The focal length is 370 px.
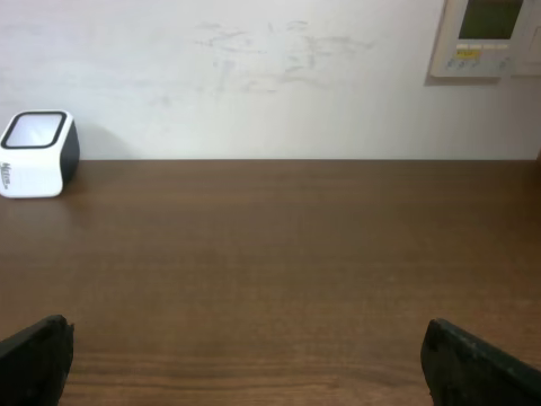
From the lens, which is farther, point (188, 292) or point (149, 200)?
point (149, 200)

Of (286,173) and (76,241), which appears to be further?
(286,173)

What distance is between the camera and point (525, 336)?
329 mm

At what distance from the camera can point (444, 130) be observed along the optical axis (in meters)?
0.666

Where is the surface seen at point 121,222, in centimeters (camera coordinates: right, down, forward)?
(-18.6, 2.5, 44.3)

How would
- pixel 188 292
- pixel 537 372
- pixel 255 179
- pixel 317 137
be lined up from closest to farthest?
pixel 537 372 → pixel 188 292 → pixel 255 179 → pixel 317 137

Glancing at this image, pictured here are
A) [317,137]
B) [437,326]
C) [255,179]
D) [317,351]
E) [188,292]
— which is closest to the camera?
[437,326]

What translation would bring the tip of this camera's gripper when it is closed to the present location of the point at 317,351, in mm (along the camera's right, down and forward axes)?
(44, 86, 204)

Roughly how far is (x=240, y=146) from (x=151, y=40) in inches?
8.53

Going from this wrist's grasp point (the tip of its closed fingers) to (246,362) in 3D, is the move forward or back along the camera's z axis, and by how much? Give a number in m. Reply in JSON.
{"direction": "forward", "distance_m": 0.189}

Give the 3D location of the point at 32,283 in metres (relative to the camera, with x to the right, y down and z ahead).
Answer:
(-0.233, 0.079, 0.340)

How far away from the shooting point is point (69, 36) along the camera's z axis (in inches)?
20.29

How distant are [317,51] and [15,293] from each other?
0.510 m

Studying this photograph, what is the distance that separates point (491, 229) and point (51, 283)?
518 mm

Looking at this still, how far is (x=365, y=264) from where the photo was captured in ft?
1.319

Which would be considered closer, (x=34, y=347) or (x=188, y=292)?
(x=34, y=347)

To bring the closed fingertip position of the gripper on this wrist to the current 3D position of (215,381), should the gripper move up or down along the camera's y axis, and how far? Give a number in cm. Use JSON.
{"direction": "down", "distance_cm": 9.8}

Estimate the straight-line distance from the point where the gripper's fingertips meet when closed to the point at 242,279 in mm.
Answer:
277

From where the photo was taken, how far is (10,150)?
46.0 centimetres

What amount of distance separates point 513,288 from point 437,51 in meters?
0.388

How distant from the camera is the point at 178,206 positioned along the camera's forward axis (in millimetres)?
485

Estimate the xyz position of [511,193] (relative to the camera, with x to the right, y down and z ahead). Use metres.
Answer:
(0.368, -0.015, 0.582)

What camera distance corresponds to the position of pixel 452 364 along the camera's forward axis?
0.278ft

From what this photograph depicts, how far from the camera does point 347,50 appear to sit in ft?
1.891

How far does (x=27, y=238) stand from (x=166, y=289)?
0.632 feet

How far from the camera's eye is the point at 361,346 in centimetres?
30.6

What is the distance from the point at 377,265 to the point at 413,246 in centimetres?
6.4
